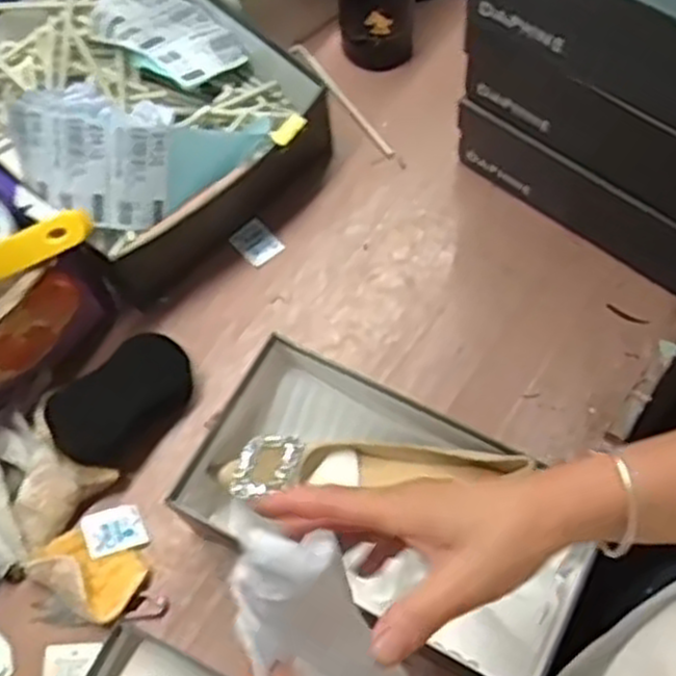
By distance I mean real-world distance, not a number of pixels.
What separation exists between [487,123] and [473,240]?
11.8 cm

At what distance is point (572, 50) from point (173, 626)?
21.17 inches

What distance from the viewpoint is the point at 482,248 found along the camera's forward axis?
31.91 inches

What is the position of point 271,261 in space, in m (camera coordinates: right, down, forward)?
(-0.061, -0.072, 0.791)

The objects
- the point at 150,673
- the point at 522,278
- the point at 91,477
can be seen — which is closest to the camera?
the point at 150,673

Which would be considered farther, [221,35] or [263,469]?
[221,35]

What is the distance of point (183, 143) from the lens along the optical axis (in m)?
0.771

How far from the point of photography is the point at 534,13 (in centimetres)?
60.2

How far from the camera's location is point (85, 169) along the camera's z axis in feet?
2.407

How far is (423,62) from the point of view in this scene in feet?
2.912

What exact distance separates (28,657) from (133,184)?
394 millimetres

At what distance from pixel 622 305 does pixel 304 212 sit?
12.86 inches

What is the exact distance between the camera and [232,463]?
667 millimetres

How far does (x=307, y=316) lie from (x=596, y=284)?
27.2cm

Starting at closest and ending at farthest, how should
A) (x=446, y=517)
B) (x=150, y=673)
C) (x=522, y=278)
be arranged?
1. (x=446, y=517)
2. (x=150, y=673)
3. (x=522, y=278)

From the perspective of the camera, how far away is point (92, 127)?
0.716 metres

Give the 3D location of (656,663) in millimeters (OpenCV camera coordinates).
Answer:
(152, 154, 390)

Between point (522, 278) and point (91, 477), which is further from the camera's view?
point (522, 278)

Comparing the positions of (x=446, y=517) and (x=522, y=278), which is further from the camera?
(x=522, y=278)

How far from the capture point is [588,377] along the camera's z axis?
732 mm

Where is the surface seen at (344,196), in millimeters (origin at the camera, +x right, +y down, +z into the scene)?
(8, -144, 846)

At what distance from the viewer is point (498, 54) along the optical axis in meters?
0.668

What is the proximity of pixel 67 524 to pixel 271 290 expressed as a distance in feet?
0.860
